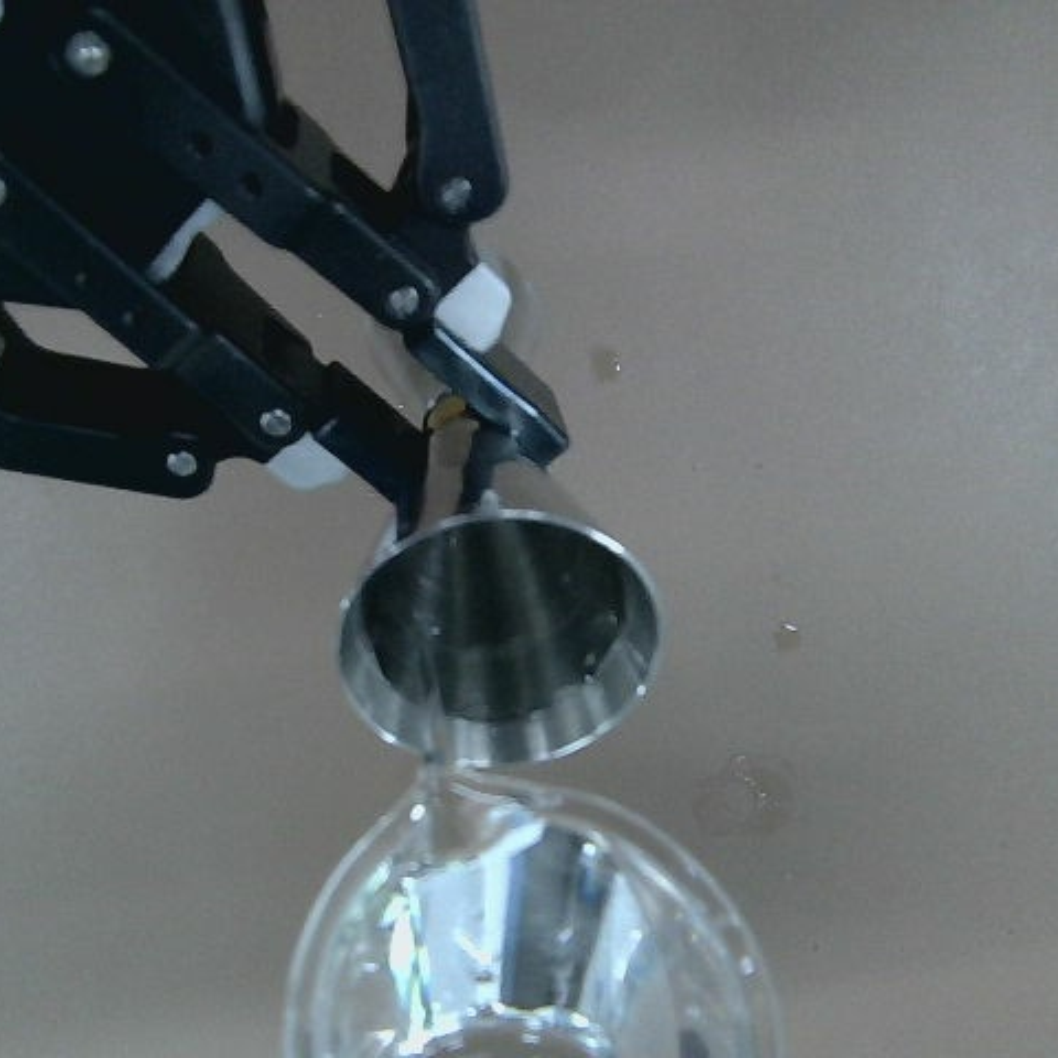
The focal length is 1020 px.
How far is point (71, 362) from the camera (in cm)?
17.9
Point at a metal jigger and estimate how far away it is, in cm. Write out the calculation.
Location: (501, 627)
Edge pixels: (379, 549), (651, 674)
Size in pixels = √((651 − 379)² + (674 − 549)²) = 299 px
True size ≈ 4.3 cm
Depth = focal length × true size ÷ size in pixels = 1020 × 4.3 ÷ 299 = 14.7 cm
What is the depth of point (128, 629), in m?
0.43
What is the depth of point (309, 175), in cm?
14.4
